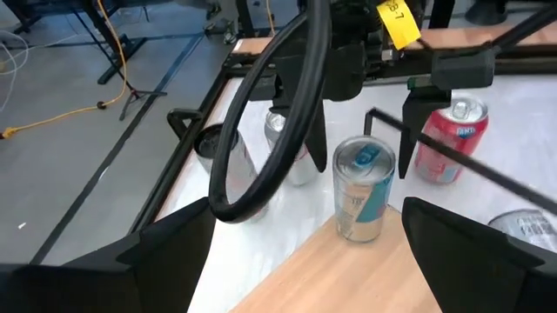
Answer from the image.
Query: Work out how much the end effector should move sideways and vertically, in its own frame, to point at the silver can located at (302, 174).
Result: right by 0.021 m; down by 0.110 m
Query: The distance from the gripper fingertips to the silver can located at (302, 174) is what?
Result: 0.315 m
